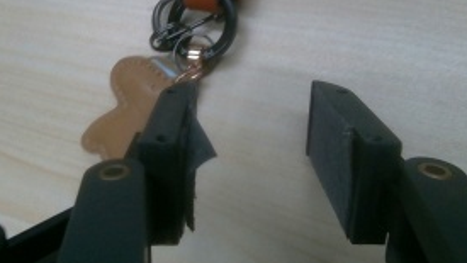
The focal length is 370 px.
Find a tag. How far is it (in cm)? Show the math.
Location: (141, 75)
Endpoints: (94, 151), (154, 58)
Apparent size = √((154 - 94)² + (151 - 58)²) = 111 px
Real size ≈ 4.0 cm
Depth = focal length × real size / apparent size = 370 × 4.0 / 111 = 13.3 cm
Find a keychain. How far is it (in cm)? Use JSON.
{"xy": [197, 7], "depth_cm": 13.2}
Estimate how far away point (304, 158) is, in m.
0.122
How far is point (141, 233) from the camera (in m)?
0.053
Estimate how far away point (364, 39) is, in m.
0.124
